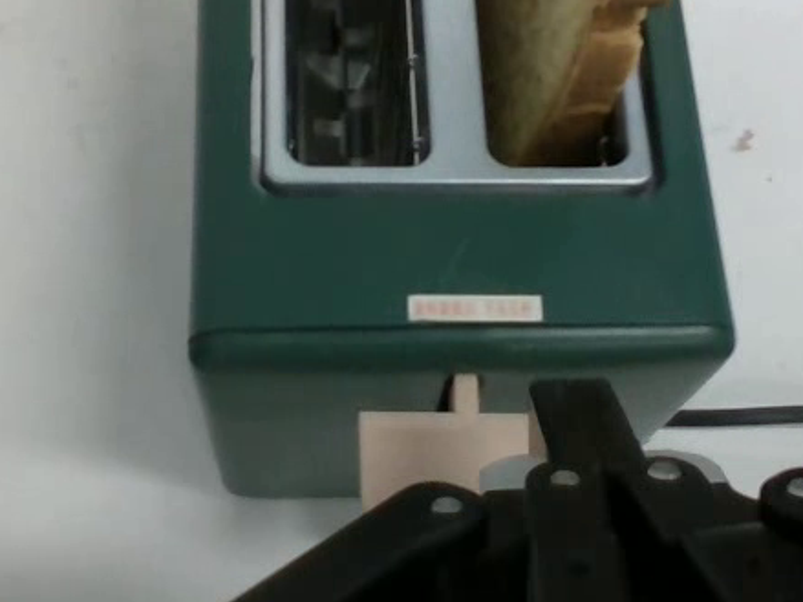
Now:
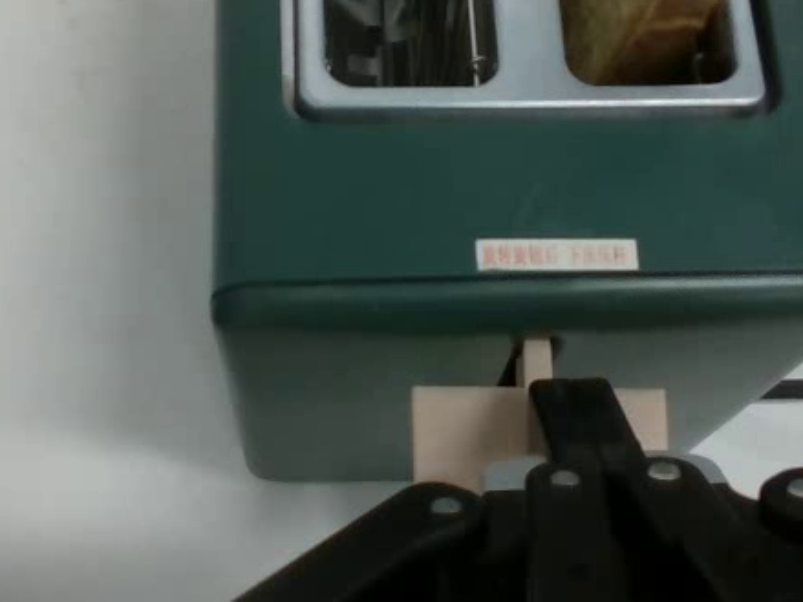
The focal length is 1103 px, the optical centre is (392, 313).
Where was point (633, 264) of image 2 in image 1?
[538, 316]
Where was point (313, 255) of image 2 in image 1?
[274, 306]
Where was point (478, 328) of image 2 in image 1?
[411, 368]
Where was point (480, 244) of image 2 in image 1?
[411, 299]
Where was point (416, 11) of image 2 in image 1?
[377, 81]
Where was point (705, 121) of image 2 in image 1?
[601, 197]
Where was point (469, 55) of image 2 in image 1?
[412, 135]
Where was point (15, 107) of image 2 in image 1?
[17, 158]
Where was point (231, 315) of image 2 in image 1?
[205, 357]
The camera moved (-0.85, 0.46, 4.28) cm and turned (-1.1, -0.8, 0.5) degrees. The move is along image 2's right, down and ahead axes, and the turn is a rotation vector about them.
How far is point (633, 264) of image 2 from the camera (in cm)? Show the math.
Same point in image 1: (538, 316)
Lens distortion: small
Corrected for the turn = (538, 316) rotated by (1.1, 0.8, -0.5) degrees = (554, 293)
Disparity in x = 554 - 633 = -79 px
Pixels from centre = 554 - 392 = 162 px
Depth = (focal length · move right - pixels from centre · move ahead) / disparity = (1103 · (-0.85) - 162 · 4.28) / (-79) = (-937.55 - 693.36) / (-79) = -1630.91 / (-79) = 20.6 cm
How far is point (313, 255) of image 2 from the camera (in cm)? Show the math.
Same point in image 1: (274, 306)
Lens distortion: small
Corrected for the turn = (274, 306) rotated by (1.1, 0.8, -0.5) degrees = (289, 286)
Disparity in y = 286 - 255 = 31 px
Pixels from centre = 286 - 313 = -27 px
Depth = (focal length · move down - pixels from centre · move ahead) / disparity = (1103 · 0.46 - (-27) · 4.28) / 31 = (507.38 - (-115.56)) / 31 = 622.94 / 31 = 20.1 cm
